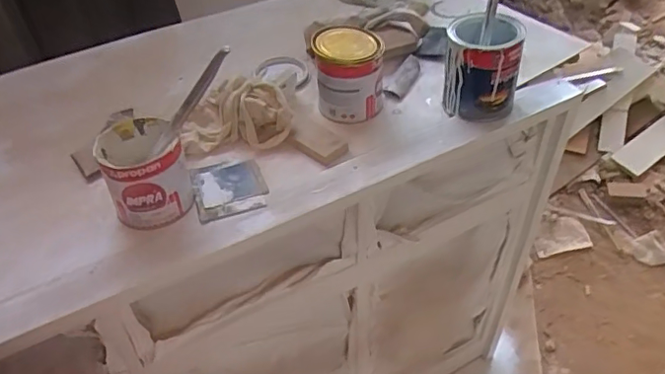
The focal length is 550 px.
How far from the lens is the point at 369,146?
2.623ft

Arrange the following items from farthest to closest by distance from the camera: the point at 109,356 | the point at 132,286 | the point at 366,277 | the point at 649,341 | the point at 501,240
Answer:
the point at 649,341 → the point at 501,240 → the point at 366,277 → the point at 109,356 → the point at 132,286

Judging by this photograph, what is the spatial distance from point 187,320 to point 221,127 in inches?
11.57

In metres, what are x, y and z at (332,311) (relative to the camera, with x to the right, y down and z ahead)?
(0.000, 0.221, 0.979)

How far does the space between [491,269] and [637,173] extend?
115.5 cm

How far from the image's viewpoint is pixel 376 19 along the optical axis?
3.211 feet

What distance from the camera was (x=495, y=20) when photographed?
2.675 ft

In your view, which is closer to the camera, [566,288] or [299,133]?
[299,133]

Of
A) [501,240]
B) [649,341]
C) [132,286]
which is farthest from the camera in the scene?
[649,341]

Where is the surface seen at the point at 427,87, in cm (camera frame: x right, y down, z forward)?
(16.0, -16.8, 92.4)

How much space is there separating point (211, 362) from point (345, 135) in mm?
422

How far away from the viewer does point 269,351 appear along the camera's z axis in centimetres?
95.5

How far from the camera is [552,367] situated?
148.6 cm

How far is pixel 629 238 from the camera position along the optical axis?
1818 mm

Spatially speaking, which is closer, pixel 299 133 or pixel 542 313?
pixel 299 133

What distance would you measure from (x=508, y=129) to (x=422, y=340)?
542 mm

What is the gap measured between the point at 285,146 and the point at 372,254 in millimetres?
229

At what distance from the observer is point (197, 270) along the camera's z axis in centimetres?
67.0

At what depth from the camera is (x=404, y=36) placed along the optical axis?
3.215 feet

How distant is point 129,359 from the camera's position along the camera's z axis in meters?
0.756

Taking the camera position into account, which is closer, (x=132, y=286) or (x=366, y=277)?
(x=132, y=286)

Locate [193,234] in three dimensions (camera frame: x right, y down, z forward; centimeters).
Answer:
(-18.0, 6.1, 70.3)

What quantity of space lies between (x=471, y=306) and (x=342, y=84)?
631 mm
